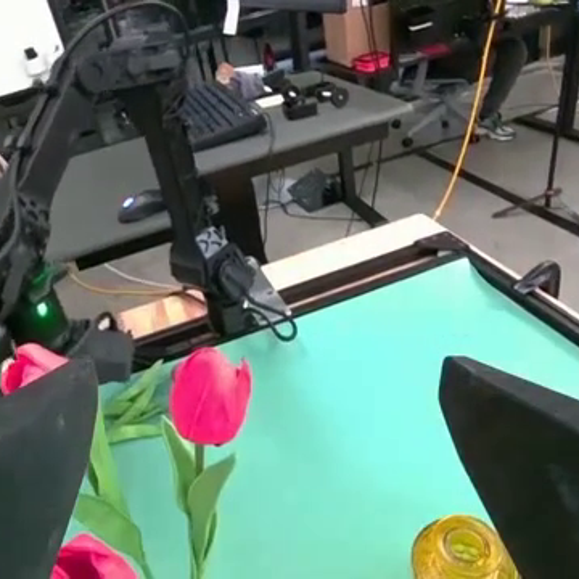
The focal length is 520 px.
Question: For alignment with the yellow vase near (462, 546), would you move the gripper left or right?
Answer: Right for the yellow vase near (462, 546).

Question: how far till the fingertips are even with the yellow vase near (462, 546)
Answer: Roughly 7.1in.

Question: What vertical correction in the tool frame aligns the tool tip with the yellow vase near (462, 546)?
Answer: Approximately 9.4in down.

